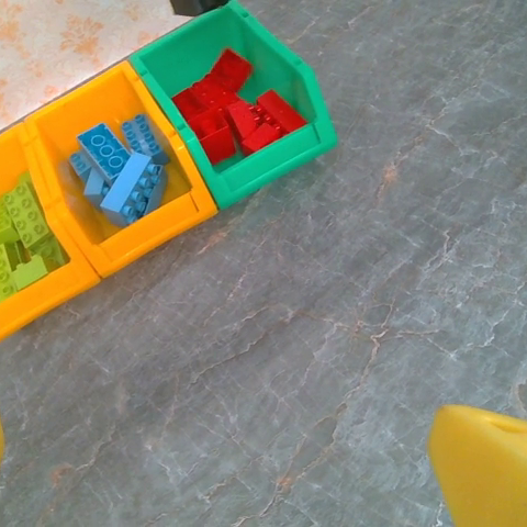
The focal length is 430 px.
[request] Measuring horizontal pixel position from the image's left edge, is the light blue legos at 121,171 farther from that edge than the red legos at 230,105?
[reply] No
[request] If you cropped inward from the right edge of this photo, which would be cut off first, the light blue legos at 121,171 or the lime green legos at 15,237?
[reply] The light blue legos
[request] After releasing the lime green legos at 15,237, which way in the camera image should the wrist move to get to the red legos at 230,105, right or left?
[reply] Right
